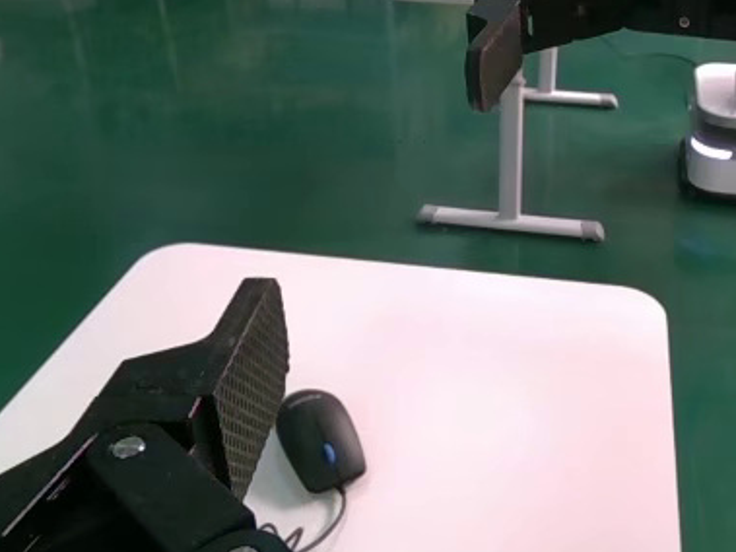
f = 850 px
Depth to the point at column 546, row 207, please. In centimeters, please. About 230.9 cm
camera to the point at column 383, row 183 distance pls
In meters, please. About 2.511 m
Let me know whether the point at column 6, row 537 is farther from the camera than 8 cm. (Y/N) Y
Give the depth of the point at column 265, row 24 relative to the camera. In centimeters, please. About 362.8 cm
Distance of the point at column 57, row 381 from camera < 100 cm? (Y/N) Y
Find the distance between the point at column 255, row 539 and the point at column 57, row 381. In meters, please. About 0.738 m
